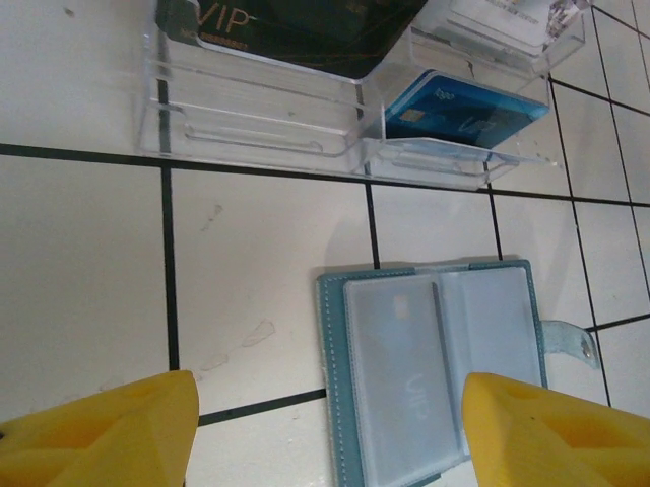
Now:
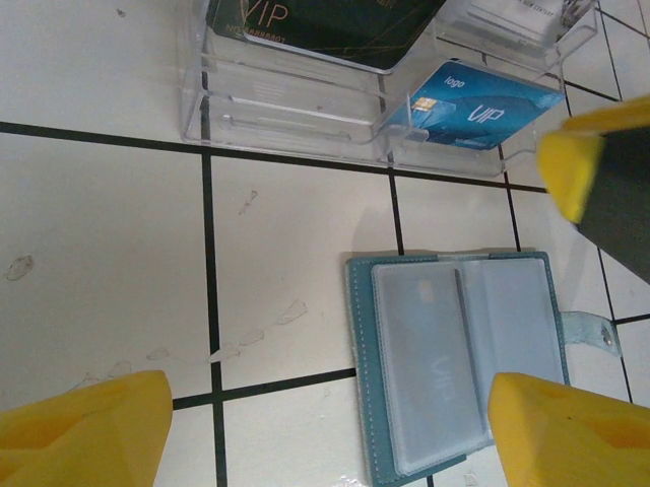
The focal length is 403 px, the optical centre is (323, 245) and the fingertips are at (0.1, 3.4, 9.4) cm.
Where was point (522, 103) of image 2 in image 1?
[509, 115]
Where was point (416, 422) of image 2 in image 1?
[389, 443]
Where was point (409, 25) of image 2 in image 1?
[383, 33]
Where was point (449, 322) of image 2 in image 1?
[425, 338]
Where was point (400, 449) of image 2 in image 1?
[371, 472]
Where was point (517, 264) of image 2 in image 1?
[497, 273]
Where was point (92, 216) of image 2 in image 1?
[37, 238]
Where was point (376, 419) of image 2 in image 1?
[346, 441]
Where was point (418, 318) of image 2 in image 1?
[393, 334]
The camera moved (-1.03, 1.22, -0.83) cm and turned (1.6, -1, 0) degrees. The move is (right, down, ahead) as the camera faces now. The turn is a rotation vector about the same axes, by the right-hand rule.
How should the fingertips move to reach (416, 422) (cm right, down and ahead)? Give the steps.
In image 1: (389, 443)
Lens distortion: small
Corrected for the turn = (389, 443) rotated by (-1.6, 1, 0) degrees = (397, 458)
Parallax in y = 458 − 422 = 36 px
Pixels from centre = 458 − 245 = 213 px
Depth = (focal length × move down − pixels from centre × move ahead) / parallax = (403 × 1.22 − 213 × (-0.83)) / 36 = (491.66 − (-176.79)) / 36 = 668.45 / 36 = 18.6 cm
Right of the camera = (x − centre x) × depth / focal length = (416 − 323) × 18.6 / 403 = 4.3 cm
Down from the camera = (y − centre y) × depth / focal length = (422 − 245) × 18.6 / 403 = 8.2 cm
From the fingertips = (right, down, depth) − fingertips = (4.3, 8.2, 18.6) − (0.1, 3.4, 9.4) = (4.2, 4.8, 9.2) cm
Between the fingers? no
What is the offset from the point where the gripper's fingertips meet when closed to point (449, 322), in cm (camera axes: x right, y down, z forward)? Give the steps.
In image 1: (425, 338)
Lens distortion: small
Corrected for the turn = (425, 338) rotated by (-1.6, 1, 0) degrees = (433, 350)
Parallax in y = 350 − 322 = 28 px
Pixels from centre = 350 − 245 = 105 px
Depth = (focal length × move down − pixels from centre × move ahead) / parallax = (403 × 1.22 − 105 × (-0.83)) / 28 = (491.66 − (-87.15)) / 28 = 578.81 / 28 = 20.7 cm
Right of the camera = (x − centre x) × depth / focal length = (449 − 323) × 20.7 / 403 = 6.5 cm
Down from the camera = (y − centre y) × depth / focal length = (322 − 245) × 20.7 / 403 = 4.0 cm
From the fingertips = (right, down, depth) − fingertips = (6.5, 4.0, 20.7) − (0.1, 3.4, 9.4) = (6.4, 0.6, 11.3) cm
Between the fingers? no
